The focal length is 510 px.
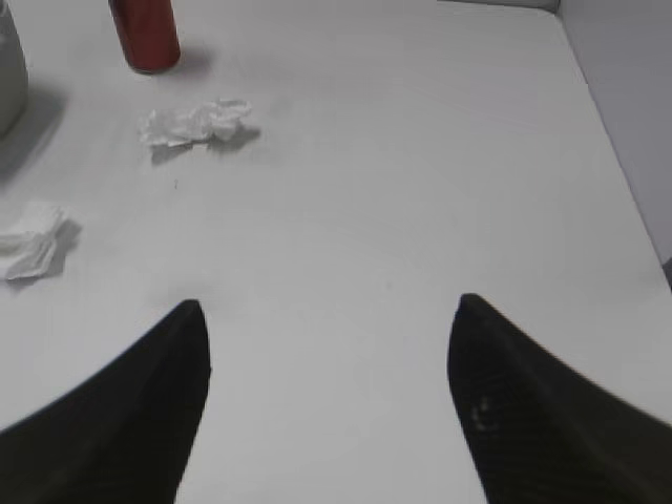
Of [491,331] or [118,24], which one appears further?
[118,24]

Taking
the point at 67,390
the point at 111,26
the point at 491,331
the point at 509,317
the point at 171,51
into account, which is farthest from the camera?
the point at 111,26

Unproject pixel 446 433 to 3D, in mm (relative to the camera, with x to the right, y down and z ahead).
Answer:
(70, 130, 336)

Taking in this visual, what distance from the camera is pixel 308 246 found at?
1.369 feet

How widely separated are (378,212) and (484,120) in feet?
0.56

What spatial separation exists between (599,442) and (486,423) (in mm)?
35

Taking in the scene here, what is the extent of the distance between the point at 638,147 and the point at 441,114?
183mm

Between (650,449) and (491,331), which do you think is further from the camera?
(491,331)

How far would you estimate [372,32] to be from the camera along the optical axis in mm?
610

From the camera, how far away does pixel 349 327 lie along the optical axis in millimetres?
377

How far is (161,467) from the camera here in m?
0.09

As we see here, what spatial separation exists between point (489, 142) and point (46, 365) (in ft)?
1.38

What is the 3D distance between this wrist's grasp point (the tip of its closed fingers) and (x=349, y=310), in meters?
0.27

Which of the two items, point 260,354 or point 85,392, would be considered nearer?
point 85,392

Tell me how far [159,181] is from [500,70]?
387mm

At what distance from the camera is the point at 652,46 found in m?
0.47

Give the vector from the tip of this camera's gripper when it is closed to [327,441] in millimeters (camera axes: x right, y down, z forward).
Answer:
(-6, 106, 206)

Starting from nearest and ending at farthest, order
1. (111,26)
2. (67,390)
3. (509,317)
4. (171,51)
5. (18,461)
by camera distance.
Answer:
(18,461) < (67,390) < (509,317) < (171,51) < (111,26)

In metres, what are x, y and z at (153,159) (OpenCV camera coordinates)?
(-0.165, -0.066, 0.463)

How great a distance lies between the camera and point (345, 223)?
0.43 meters

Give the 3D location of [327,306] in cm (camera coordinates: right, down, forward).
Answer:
(-0.8, 5.5, 38.5)

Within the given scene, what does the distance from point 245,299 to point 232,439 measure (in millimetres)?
99

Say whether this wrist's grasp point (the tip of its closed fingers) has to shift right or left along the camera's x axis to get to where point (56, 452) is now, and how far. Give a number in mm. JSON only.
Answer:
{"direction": "left", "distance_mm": 35}

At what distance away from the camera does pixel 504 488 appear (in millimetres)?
92

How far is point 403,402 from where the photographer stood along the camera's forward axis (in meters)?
0.35

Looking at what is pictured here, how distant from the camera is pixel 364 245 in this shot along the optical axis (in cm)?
42.2

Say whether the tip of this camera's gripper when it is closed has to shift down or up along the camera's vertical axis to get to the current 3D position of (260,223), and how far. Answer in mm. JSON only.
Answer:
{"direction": "up", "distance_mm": 33}
